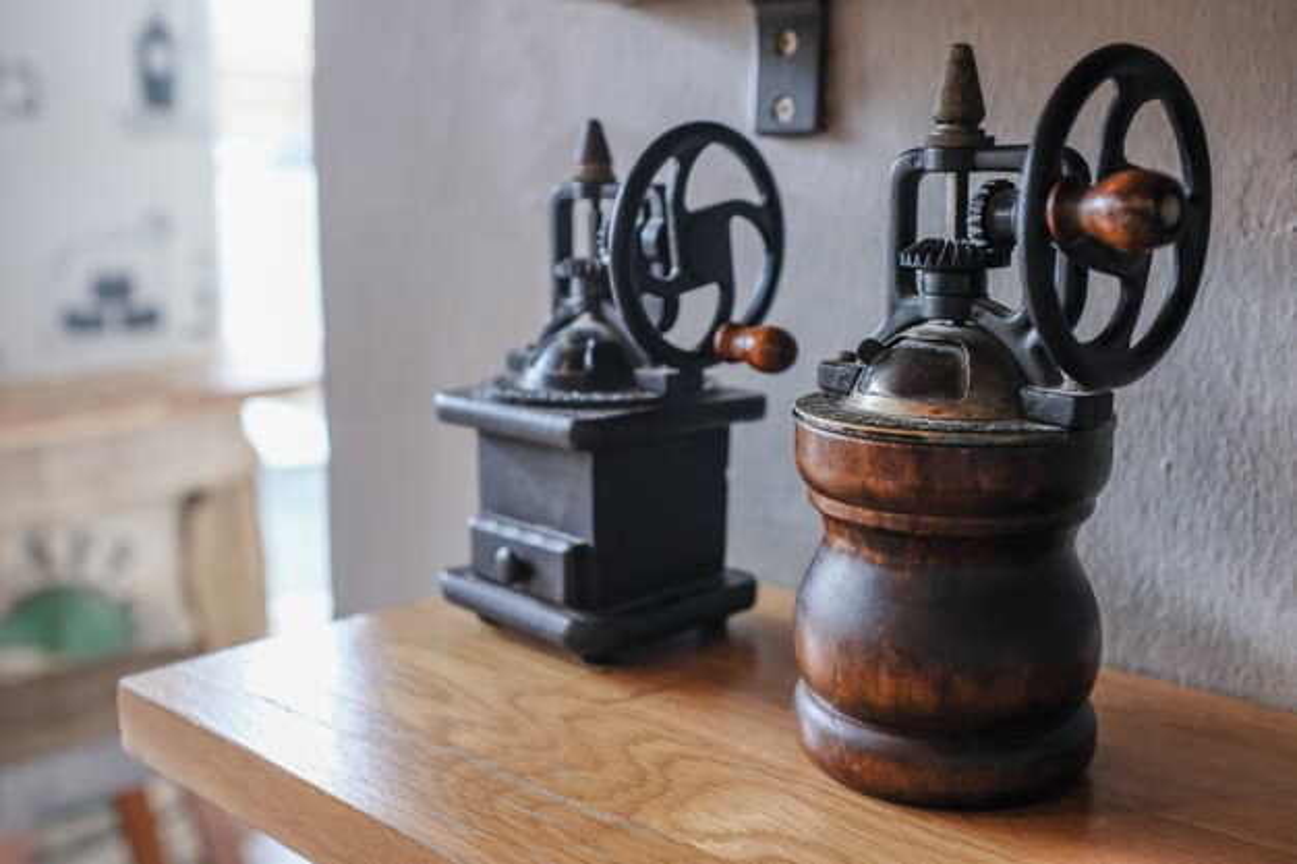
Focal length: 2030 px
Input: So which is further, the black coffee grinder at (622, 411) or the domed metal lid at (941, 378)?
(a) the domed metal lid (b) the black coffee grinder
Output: (b)
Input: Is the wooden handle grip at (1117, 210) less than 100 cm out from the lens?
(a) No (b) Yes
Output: (b)
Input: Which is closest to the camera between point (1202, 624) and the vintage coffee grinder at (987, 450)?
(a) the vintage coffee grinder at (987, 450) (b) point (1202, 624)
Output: (a)
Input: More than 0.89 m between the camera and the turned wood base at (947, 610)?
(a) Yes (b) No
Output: (b)
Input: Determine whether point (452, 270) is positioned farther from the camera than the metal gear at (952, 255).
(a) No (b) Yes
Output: (b)
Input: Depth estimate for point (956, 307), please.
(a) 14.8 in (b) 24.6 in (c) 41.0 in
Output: (b)
